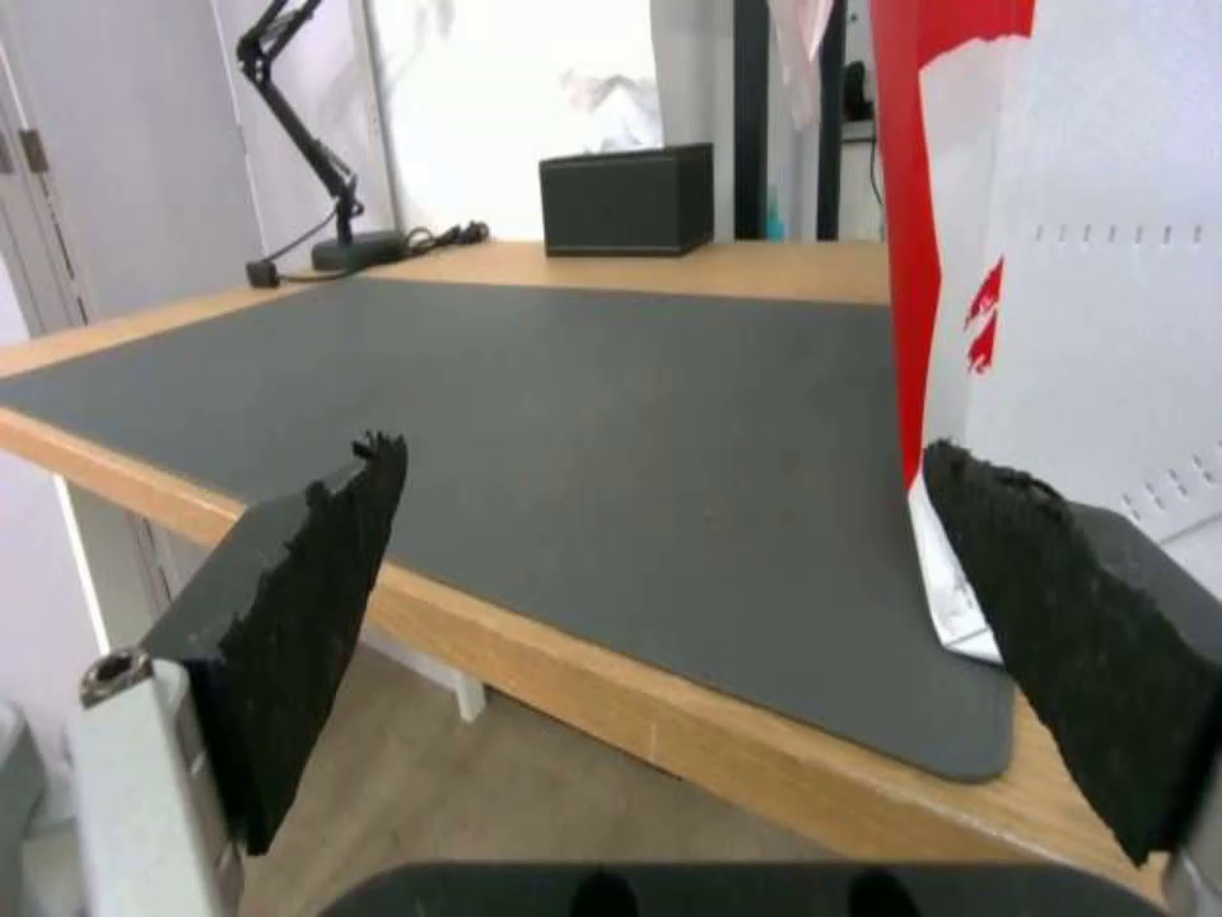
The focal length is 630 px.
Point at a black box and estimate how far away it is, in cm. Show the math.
Position in the image: (628, 200)
Endpoints: (542, 211), (711, 197)
Size in pixels = √((711 - 542)² + (211 - 197)²) = 170 px
Actual size ≈ 22.5 cm
Distance from the camera = focal length × actual size / size in pixels = 630 × 22.5 / 170 = 83.4 cm
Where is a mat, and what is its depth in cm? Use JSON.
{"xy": [573, 433], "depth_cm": 39.5}
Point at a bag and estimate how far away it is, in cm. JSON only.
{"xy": [1082, 280], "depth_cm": 17.0}
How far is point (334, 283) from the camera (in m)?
0.834
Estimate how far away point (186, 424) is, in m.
0.456
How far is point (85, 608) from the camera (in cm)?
96.0
